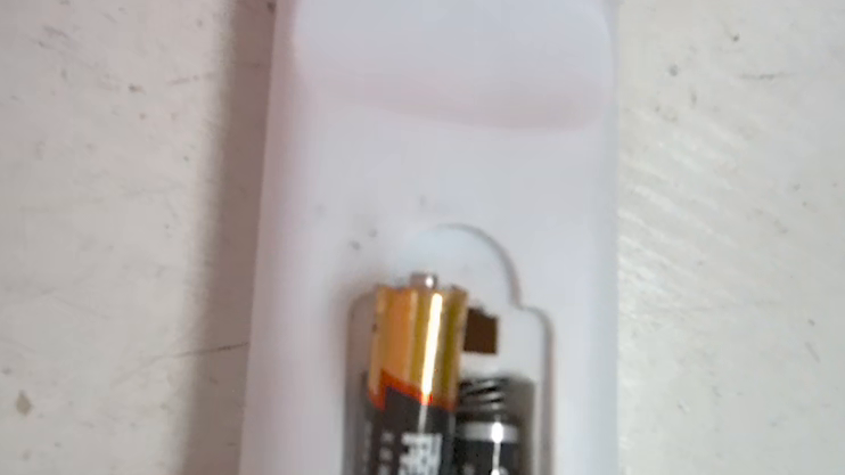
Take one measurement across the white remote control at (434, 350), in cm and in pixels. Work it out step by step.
True size: about 4.6 cm
Opposite edges: (252, 350), (615, 350)
Size in the image = 615 - 252 = 363 px
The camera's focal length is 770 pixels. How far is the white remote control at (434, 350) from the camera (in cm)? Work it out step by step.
Distance from the camera = focal length * true size / size in the image = 770 * 4.6 / 363 = 9.8 cm
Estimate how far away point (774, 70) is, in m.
0.142
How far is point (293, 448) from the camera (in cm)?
9.0
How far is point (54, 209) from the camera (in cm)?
9.9
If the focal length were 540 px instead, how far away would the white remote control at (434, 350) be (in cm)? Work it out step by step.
Distance from the camera = focal length * true size / size in the image = 540 * 4.6 / 363 = 6.8 cm
